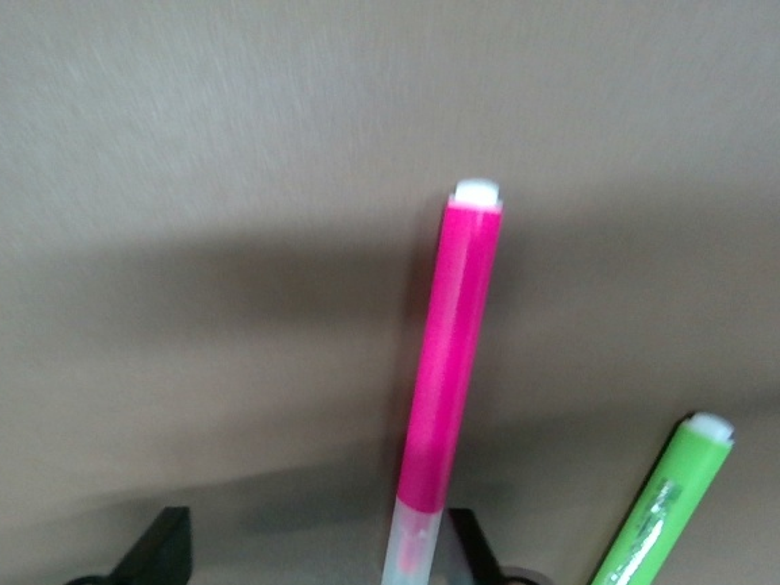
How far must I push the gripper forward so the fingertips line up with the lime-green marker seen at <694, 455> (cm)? Around 0.6 centimetres to go.
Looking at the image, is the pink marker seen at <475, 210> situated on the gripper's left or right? My answer: right.
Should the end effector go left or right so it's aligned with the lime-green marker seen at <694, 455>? right
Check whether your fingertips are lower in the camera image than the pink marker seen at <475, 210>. Yes.
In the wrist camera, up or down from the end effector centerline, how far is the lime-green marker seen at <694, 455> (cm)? Nudge it 2.1 centimetres up.
